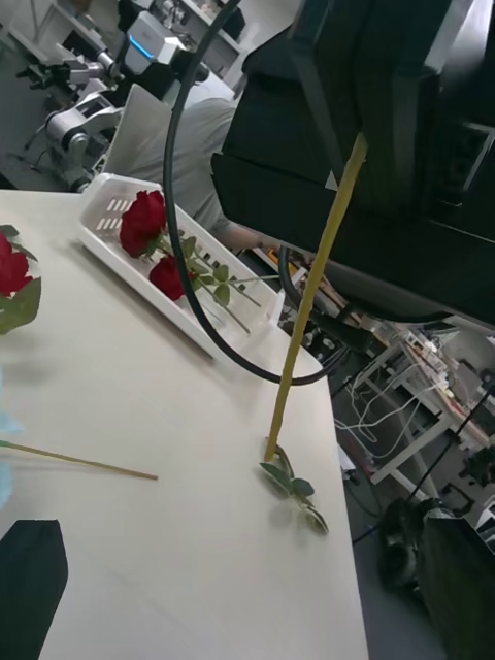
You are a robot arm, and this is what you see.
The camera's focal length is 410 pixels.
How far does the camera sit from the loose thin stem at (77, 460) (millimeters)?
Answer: I'd say 349 mm.
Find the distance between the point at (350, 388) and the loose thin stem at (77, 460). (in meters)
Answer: Around 3.902 m, point to point.
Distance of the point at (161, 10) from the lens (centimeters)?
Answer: About 195.7 cm.
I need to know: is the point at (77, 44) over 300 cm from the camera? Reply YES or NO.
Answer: YES
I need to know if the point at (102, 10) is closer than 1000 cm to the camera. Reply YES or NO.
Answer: YES
